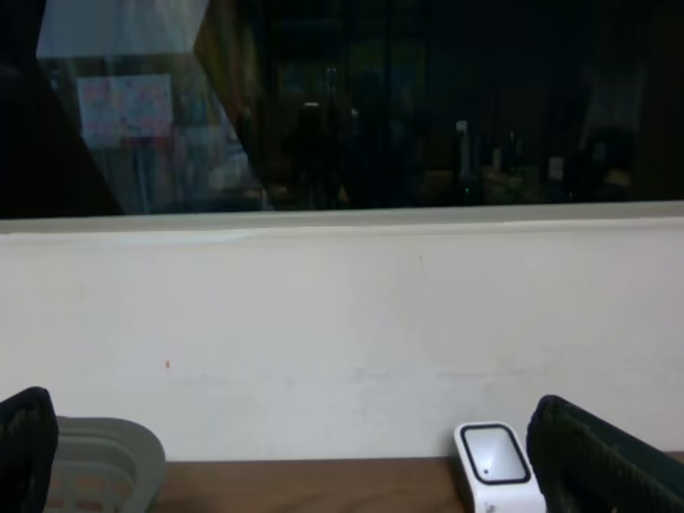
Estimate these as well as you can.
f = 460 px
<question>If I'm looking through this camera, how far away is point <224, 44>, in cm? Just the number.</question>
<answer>56.5</answer>
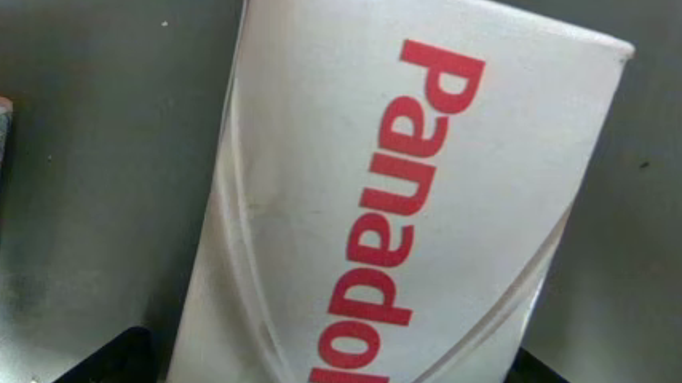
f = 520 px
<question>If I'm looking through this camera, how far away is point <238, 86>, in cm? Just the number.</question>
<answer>6.4</answer>
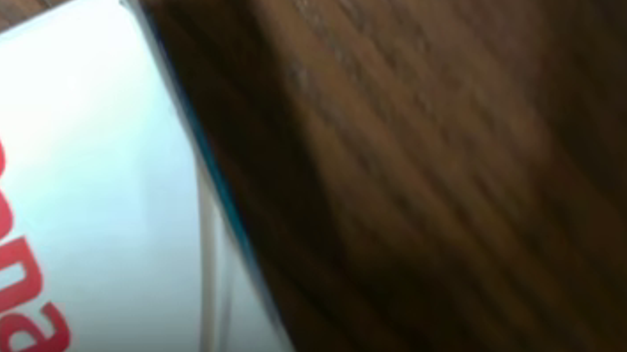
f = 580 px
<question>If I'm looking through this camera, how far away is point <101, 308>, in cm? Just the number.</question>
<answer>6.1</answer>
